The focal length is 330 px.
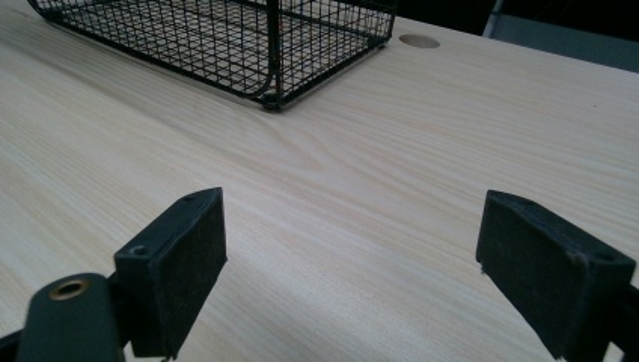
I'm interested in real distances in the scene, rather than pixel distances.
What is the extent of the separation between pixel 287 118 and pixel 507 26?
2019mm

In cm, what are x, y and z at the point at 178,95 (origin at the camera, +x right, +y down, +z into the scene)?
(-10.9, -6.6, 25.3)

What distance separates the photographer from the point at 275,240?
0.155 metres

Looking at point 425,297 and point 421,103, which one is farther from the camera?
point 421,103

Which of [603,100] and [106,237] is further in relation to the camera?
[603,100]

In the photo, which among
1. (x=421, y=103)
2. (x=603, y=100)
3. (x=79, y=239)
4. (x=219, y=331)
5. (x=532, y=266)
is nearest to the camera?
(x=532, y=266)

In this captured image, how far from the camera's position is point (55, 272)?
13.5 centimetres

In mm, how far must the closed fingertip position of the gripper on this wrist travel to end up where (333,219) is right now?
57

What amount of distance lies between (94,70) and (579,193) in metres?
0.372

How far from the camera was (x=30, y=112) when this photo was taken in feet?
0.729

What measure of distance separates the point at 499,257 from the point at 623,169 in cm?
21.5

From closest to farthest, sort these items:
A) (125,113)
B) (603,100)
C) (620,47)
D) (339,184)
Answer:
(339,184) < (125,113) < (603,100) < (620,47)

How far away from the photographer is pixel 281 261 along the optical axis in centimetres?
14.6

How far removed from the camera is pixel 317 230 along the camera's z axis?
162mm

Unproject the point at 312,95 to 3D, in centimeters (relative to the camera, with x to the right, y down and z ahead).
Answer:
(-0.5, -6.9, 26.7)

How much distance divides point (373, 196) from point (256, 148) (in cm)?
8.0

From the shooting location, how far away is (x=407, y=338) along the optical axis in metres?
0.124

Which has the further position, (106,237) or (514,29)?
(514,29)

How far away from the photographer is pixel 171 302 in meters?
0.065

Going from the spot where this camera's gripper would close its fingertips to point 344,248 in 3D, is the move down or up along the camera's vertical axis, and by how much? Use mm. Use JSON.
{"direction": "down", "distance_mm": 25}

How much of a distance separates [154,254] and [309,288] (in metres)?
0.087

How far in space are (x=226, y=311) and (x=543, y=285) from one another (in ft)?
0.350

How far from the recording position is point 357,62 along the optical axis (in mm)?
329

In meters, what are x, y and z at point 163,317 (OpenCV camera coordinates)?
(-0.030, 0.026, 0.063)

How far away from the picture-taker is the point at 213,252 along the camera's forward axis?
0.086 m

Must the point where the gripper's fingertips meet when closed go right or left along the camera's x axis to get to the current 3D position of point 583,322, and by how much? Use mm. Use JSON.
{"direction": "right", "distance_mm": 37}

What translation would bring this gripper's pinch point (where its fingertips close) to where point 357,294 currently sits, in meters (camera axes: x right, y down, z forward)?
(0.007, 0.041, 0.024)
